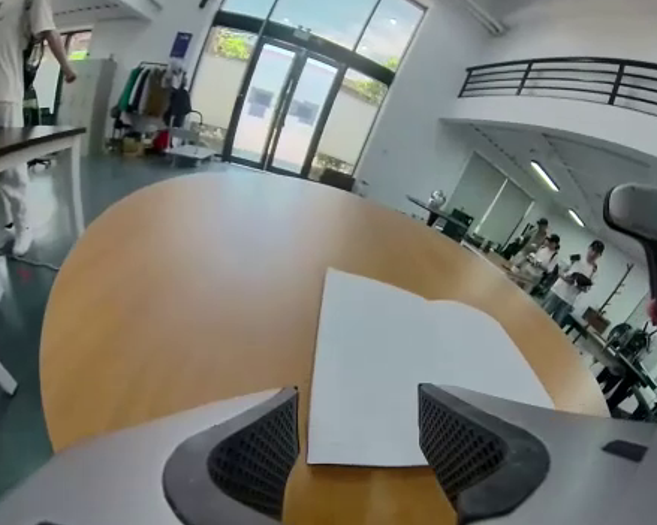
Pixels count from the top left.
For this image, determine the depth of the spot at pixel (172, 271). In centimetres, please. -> The spot at pixel (172, 271) sits about 20.5 cm away.
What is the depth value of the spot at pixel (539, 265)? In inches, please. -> Close to 97.7 in.
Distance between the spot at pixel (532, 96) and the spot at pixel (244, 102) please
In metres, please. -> Close to 4.366 m.
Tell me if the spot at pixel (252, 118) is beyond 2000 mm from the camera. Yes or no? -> Yes
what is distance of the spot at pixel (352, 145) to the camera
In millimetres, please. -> Depth: 4082 mm.
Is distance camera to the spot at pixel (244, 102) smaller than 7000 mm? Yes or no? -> Yes
